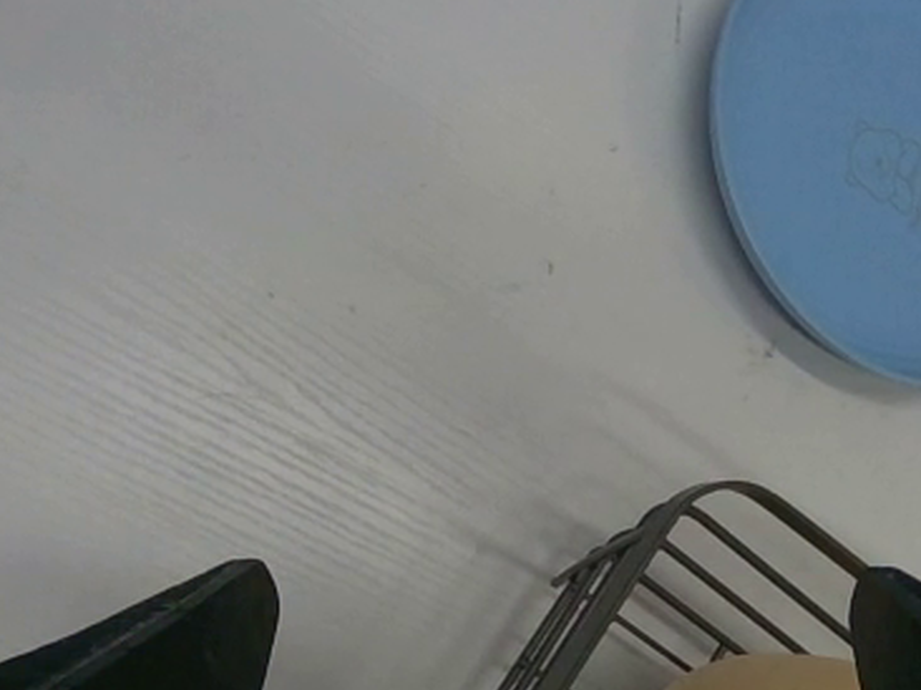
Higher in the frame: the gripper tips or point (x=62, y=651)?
the gripper tips
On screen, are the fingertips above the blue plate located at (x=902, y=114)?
no
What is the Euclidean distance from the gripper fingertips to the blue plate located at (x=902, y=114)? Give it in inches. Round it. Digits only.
14
